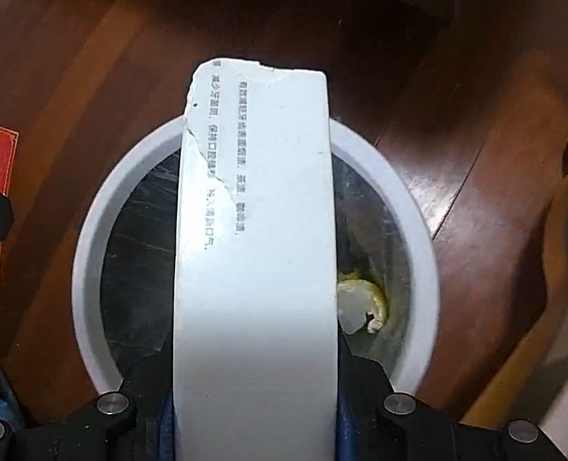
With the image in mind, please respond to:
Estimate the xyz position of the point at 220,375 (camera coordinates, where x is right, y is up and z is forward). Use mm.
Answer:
(-13, -31, 86)

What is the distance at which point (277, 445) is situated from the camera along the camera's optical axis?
3.29 inches

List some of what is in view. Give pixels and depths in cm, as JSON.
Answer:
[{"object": "torn white box", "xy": [258, 299], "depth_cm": 9.0}, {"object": "white bin", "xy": [421, 272], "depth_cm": 22.2}, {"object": "yellowish scrap", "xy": [364, 299], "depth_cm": 37.5}]

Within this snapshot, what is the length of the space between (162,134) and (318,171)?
207mm

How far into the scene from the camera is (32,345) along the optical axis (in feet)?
2.087

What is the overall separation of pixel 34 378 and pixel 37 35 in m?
0.758

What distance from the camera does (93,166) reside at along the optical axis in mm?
653

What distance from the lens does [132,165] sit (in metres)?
0.279

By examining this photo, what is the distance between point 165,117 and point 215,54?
12.8cm

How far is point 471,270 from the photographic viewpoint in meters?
0.468

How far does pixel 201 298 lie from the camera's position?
0.089m

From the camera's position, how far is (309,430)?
0.085m

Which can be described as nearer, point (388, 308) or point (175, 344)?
point (175, 344)

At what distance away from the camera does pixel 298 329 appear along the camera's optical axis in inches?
3.53

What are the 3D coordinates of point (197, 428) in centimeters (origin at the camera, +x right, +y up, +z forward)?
(-1.8, -4.4, 8.3)

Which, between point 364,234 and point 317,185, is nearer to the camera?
point 317,185

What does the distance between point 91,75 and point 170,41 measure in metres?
0.178

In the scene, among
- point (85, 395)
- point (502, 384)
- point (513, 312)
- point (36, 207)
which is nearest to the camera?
point (502, 384)
